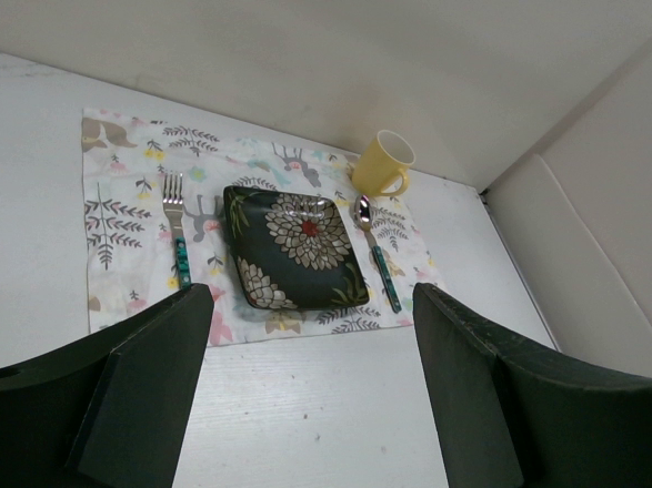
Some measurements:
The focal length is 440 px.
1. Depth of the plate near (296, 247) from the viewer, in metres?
I'd say 0.620 metres.
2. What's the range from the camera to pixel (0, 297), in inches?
15.8 inches or so.
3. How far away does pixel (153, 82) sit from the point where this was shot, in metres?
It's about 0.643 metres away.
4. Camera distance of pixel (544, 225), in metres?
Somewhere near 0.945 metres.
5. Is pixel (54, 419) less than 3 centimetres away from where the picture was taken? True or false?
false
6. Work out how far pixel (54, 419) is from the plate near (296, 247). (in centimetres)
That's roughly 55.5 centimetres.
